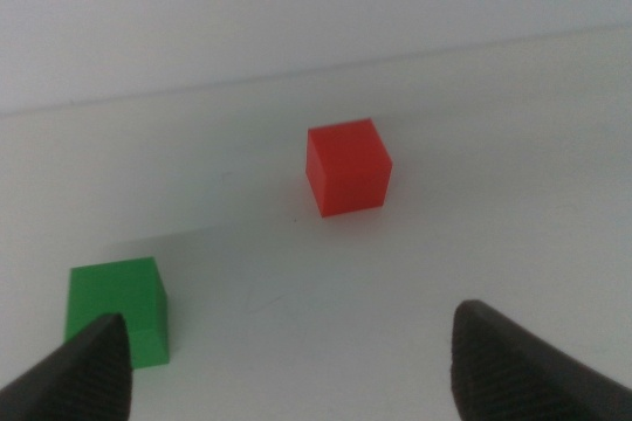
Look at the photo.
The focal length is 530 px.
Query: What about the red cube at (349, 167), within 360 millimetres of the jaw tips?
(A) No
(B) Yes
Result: (B) Yes
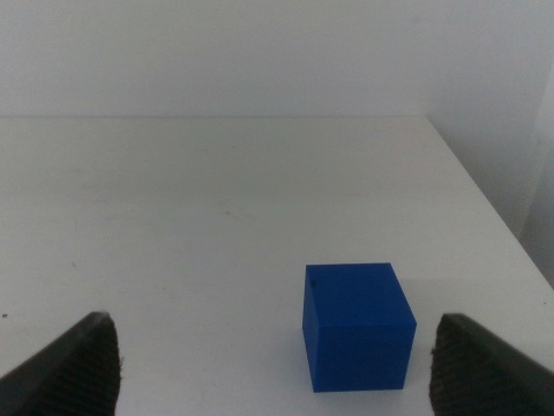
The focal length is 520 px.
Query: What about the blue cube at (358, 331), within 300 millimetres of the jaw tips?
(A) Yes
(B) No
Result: (A) Yes
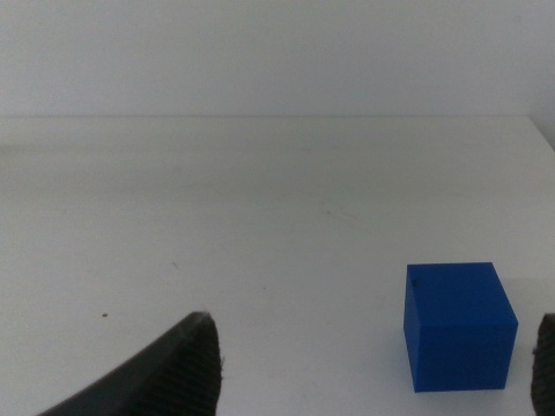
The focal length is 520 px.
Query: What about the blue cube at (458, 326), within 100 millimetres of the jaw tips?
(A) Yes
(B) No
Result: (B) No
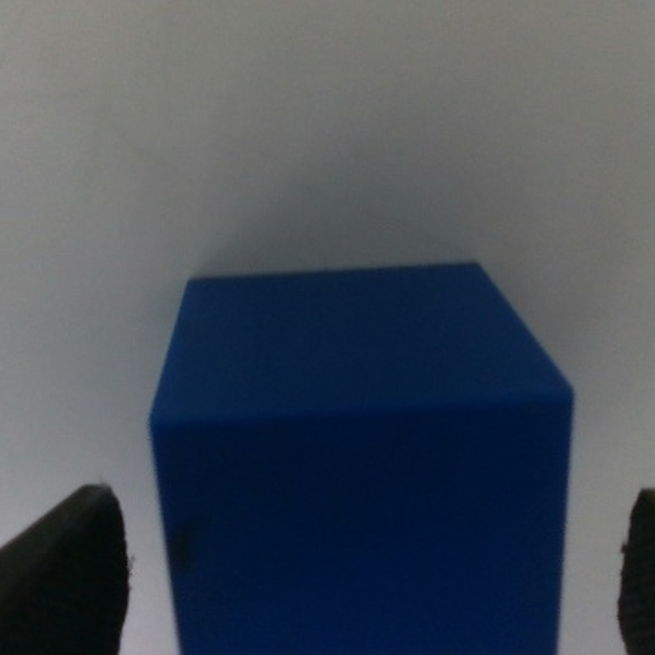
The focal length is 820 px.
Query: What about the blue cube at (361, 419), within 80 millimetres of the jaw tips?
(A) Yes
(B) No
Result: (A) Yes
